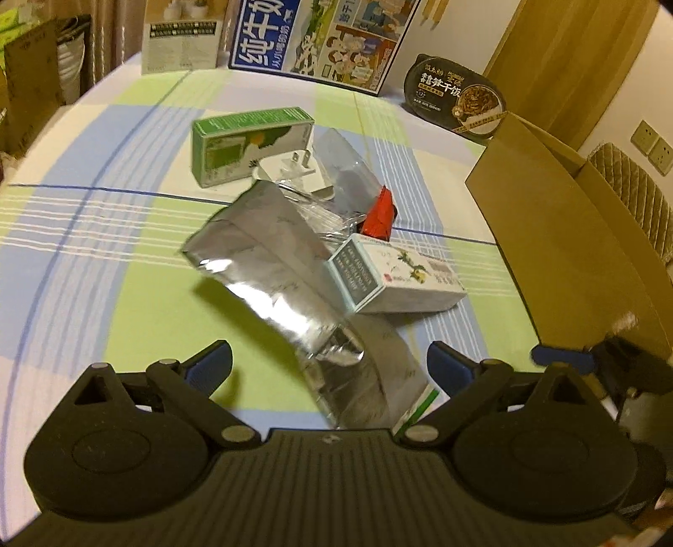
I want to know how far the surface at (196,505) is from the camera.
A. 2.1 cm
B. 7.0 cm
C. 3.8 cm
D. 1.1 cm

C

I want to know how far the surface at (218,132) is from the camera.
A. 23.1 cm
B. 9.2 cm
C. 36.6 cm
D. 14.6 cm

A

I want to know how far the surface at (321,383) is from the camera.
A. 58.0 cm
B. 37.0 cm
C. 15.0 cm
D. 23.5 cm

C

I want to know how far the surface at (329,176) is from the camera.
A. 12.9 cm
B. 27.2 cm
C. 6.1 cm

B

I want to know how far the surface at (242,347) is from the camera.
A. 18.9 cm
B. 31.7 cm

A

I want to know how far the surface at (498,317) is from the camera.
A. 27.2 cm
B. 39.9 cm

A

